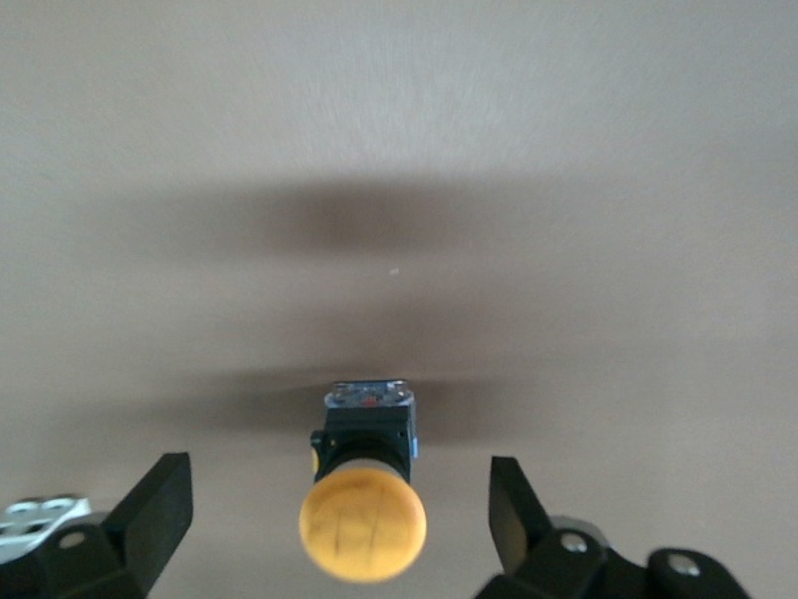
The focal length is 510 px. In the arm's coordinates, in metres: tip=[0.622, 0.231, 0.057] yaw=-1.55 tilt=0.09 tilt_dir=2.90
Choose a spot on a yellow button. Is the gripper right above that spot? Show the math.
Yellow button: at (362, 527)
Where the gripper would land: (345, 470)
Error right in the image ≈ 0.006 m
Error up in the image ≈ -0.007 m
Image right, in the arm's axes = (cos(yaw), sin(yaw)) = (cos(-1.55), sin(-1.55)) = (0.021, -1.000)
Image up, in the arm's axes = (-sin(yaw), cos(yaw)) = (1.000, 0.021)
Move = error right * image right + error up * image up = 0.006 * (0.021, -1.000) + (-0.007) * (1.000, 0.021) = (-0.007, -0.006) m
New position = tip + move = (0.622, 0.231) + (-0.007, -0.006) = (0.615, 0.225) m
Length of the move = sqrt((-0.007)^2 + (-0.006)^2) = 0.009 m
Lined up (within 0.02 m)? 0.009 < 0.02, so yes
